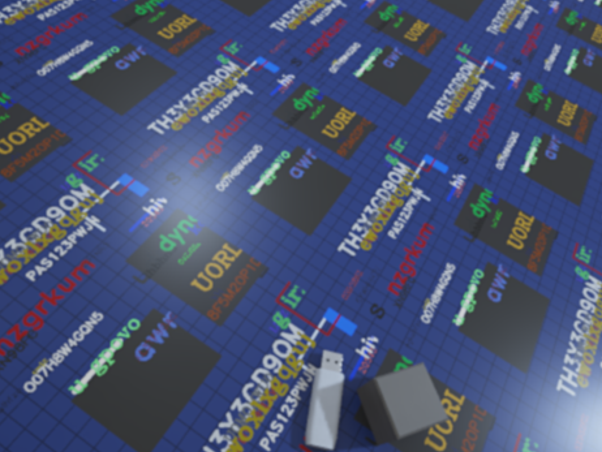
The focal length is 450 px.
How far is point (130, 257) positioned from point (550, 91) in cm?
43.3

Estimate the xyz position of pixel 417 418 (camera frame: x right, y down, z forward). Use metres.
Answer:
(0.062, 0.102, 0.238)

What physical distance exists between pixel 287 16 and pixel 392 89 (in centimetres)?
12.8

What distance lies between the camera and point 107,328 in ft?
0.858

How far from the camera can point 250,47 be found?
0.415 metres

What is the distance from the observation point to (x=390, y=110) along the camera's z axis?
409 millimetres

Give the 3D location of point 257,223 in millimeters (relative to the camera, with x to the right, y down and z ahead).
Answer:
(-31, -2, 320)

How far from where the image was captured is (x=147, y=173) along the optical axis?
32.3 cm

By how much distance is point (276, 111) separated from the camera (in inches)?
14.97

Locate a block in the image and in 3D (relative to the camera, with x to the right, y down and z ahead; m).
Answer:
(401, 404), at (0.054, 0.095, 0.241)

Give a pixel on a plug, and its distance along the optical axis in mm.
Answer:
(325, 403), 256 mm

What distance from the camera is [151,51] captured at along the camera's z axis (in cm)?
38.8

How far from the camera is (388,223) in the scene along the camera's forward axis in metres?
0.343

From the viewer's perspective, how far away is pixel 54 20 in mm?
384

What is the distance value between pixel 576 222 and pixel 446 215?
11.8 cm
